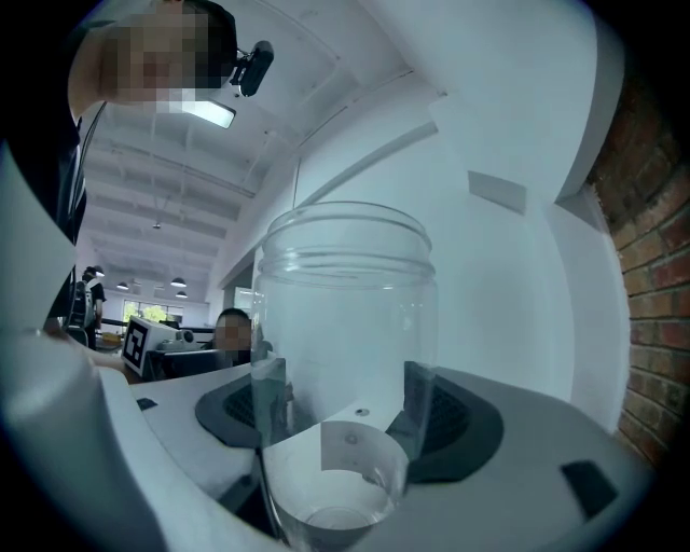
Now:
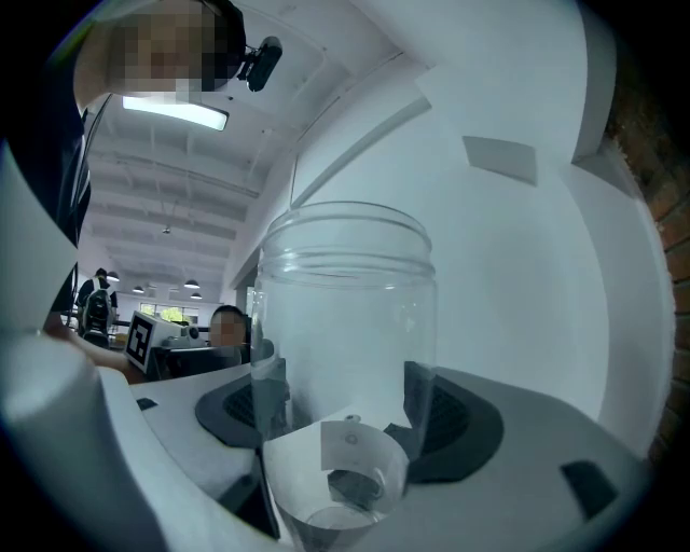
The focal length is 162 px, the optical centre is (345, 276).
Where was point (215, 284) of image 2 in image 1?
[201, 283]
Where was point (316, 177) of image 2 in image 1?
[322, 185]
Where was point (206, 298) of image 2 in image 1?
[191, 297]
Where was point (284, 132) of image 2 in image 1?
[287, 135]
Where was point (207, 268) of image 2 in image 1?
[194, 267]
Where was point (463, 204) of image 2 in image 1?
[461, 225]
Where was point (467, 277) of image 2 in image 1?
[462, 287]
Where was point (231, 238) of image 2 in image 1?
[221, 237]
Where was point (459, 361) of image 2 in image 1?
[456, 355]
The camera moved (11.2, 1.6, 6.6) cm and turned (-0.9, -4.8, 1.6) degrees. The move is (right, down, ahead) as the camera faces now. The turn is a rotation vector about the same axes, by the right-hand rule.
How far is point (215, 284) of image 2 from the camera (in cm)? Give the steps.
Same point in image 1: (201, 283)
Lens distortion: too large to triangulate
Depth by eye ≈ 609.5 cm
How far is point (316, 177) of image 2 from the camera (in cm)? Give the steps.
Same point in image 1: (322, 185)
Lens distortion: too large to triangulate
Depth by eye ≈ 107.2 cm
